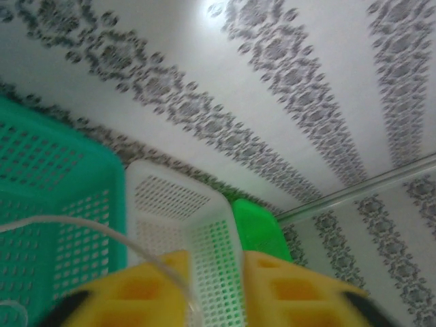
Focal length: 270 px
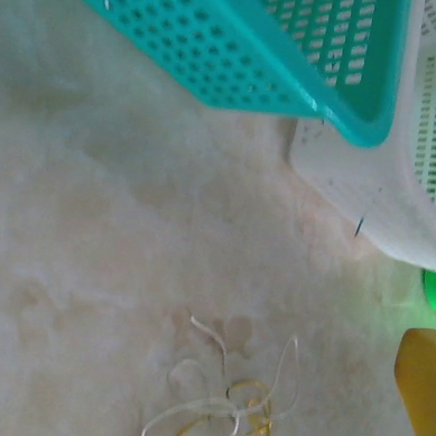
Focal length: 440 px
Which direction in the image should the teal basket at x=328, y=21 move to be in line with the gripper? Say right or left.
left
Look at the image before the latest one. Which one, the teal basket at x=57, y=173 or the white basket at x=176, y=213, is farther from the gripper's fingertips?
white basket
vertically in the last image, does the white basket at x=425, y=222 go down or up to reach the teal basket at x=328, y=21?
up
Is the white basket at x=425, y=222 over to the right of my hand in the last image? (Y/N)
Y
